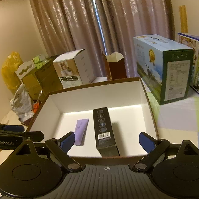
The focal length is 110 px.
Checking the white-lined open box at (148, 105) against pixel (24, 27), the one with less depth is the white-lined open box at (148, 105).
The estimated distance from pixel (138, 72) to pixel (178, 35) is 0.287 metres.
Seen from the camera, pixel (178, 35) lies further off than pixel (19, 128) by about 0.151 metres.
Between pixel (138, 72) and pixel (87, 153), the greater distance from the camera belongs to pixel (138, 72).
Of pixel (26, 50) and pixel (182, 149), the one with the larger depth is pixel (26, 50).
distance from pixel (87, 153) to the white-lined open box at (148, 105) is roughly 0.218 metres
